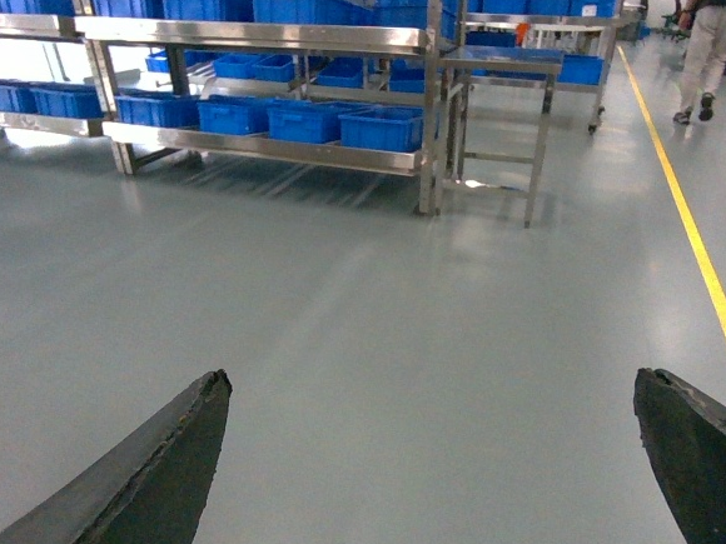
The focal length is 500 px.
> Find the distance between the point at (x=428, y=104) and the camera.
7.6 feet
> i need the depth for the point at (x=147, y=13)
8.3 feet
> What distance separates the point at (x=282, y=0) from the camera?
7.5 feet
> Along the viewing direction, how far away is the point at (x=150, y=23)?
8.3 feet
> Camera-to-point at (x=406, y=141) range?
7.8 feet
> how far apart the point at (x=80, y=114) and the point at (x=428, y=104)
6.7 feet
